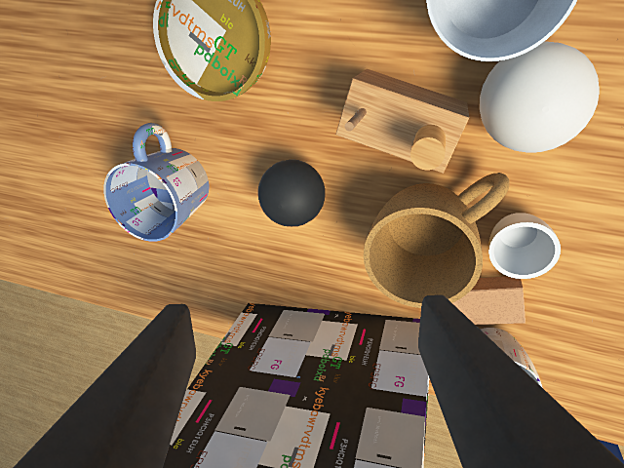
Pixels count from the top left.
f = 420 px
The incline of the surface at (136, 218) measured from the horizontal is 86°.
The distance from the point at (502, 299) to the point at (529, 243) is 52 millimeters.
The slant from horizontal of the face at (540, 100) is 10°.
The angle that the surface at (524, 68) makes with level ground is 49°.
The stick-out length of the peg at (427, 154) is 34 millimeters.
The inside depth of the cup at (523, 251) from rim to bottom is 32 millimeters.
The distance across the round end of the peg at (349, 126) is 5 millimeters.
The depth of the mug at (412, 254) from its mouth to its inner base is 63 millimeters.
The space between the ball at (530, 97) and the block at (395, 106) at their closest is 7 millimeters.
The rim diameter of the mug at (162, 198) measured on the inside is 69 millimeters.
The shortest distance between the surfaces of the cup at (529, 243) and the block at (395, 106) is 66 millimeters.
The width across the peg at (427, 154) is 20 millimeters.
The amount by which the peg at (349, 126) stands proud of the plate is 42 millimeters.
